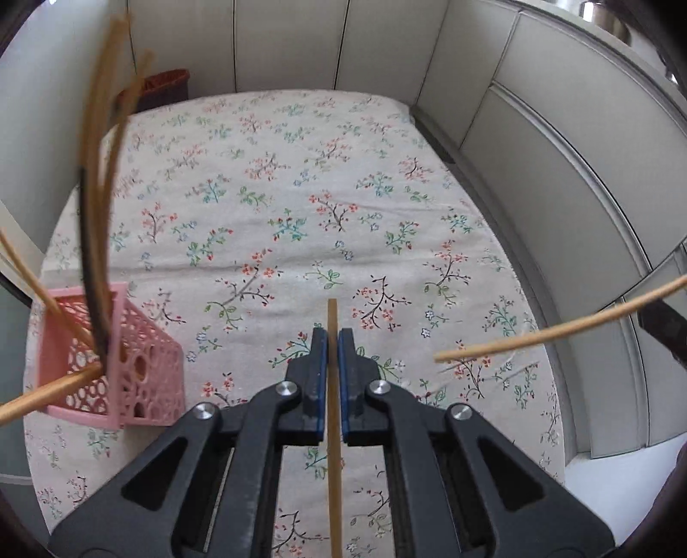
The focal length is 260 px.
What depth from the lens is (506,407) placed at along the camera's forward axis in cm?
18.4

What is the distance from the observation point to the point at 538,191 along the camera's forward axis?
54.8 centimetres

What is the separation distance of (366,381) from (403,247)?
0.206 meters

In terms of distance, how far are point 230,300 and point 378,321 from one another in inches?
5.06

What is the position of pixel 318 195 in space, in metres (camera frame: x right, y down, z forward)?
(-0.015, -0.084, 0.288)

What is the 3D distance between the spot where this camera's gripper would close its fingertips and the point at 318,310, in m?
0.091

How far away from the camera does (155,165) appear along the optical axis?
286 millimetres

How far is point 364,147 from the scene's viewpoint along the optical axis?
0.349 m

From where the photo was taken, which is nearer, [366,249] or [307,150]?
[366,249]

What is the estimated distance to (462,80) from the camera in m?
0.694

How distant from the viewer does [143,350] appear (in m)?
0.120

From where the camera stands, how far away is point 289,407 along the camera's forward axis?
0.071 meters

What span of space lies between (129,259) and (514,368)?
40.8 centimetres

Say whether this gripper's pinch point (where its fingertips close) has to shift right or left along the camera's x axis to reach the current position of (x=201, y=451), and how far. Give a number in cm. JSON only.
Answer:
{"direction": "left", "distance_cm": 3.2}

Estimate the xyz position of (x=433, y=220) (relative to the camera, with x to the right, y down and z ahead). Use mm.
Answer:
(121, -59, 293)

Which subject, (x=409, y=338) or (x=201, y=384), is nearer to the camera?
(x=201, y=384)

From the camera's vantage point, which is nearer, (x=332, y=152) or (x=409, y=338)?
(x=409, y=338)

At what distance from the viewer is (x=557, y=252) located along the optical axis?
0.522m

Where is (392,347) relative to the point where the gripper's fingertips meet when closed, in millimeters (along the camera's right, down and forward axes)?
(51, 29, 78)

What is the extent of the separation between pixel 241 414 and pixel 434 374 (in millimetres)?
179

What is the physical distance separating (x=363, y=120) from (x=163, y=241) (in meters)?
0.354

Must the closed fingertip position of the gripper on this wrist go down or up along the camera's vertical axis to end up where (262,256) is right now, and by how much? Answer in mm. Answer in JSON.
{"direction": "up", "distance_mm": 48}

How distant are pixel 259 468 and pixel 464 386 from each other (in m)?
0.206

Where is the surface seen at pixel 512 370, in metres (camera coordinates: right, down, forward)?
(0.180, 0.099, 0.203)

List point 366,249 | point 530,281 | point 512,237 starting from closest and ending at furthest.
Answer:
point 366,249
point 530,281
point 512,237

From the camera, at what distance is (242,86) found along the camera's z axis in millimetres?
795

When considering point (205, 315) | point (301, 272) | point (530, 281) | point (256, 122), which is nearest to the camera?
point (205, 315)
